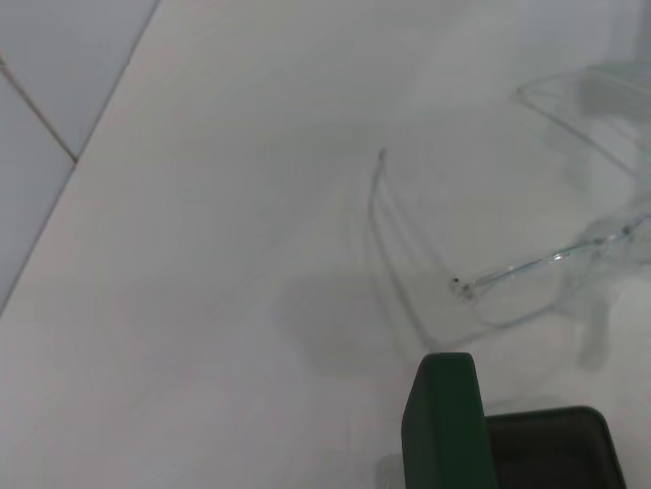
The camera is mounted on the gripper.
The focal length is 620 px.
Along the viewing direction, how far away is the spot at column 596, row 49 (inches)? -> approx. 16.0 inches
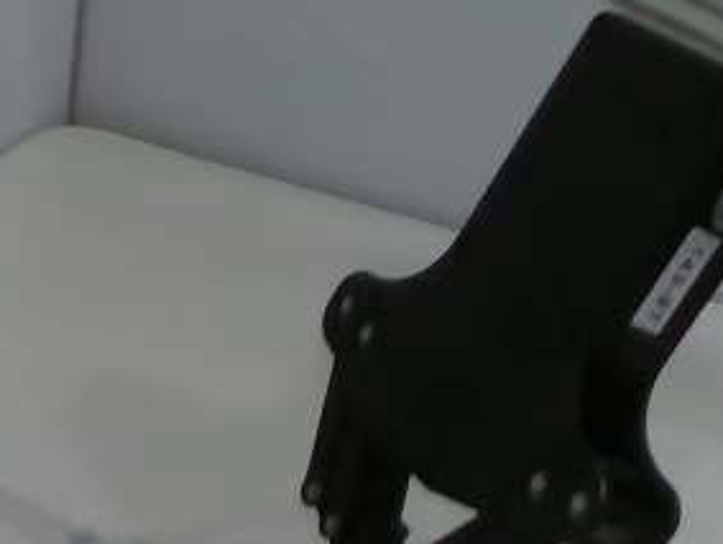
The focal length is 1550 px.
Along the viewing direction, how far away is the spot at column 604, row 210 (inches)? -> approx. 11.5 inches
